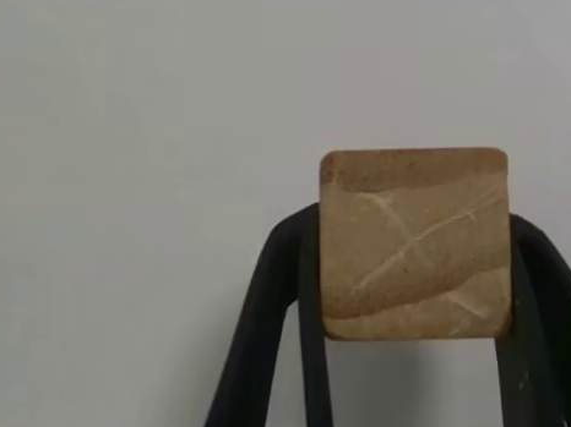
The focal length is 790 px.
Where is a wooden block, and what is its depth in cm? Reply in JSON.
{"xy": [415, 244], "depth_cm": 10.7}
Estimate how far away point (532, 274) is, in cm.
11.1
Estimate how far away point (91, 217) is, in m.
0.167
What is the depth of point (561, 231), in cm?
16.2
